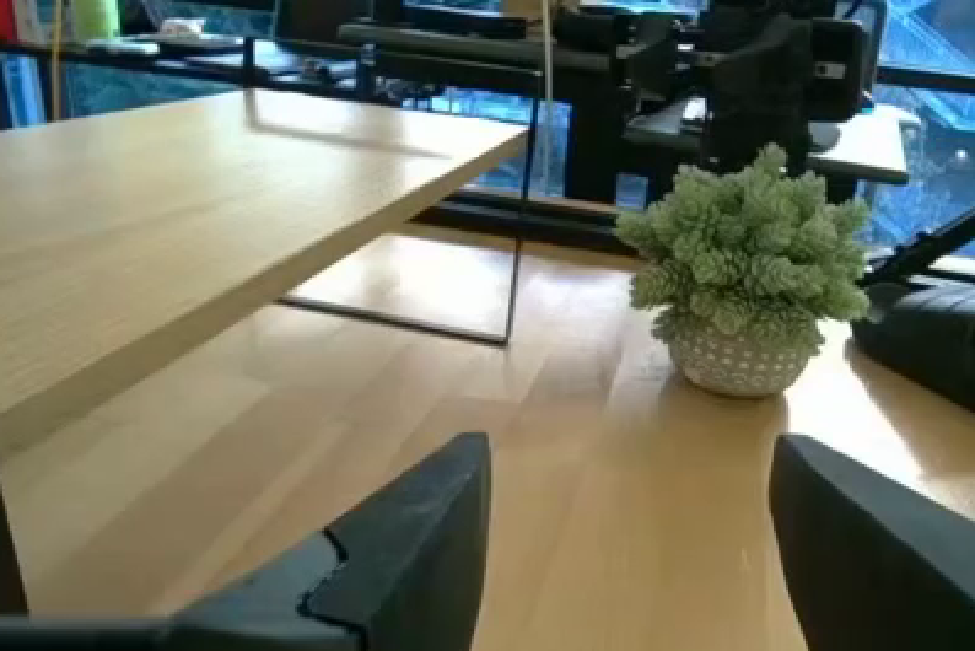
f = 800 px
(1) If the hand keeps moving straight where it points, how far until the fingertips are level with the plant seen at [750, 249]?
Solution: approximately 13.6 inches
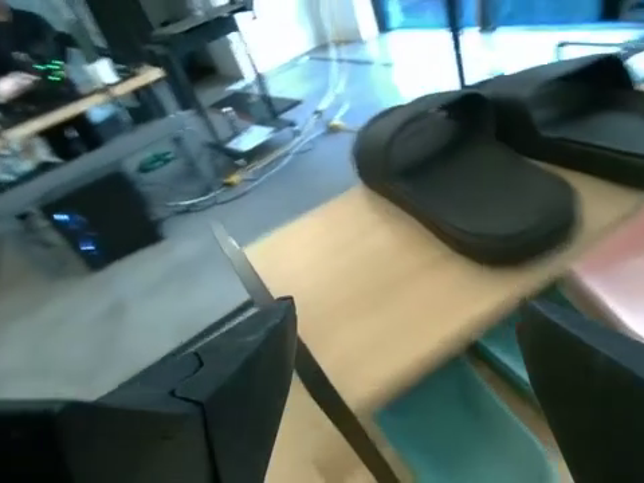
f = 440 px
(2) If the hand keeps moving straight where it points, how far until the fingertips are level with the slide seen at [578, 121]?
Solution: approximately 9.6 inches
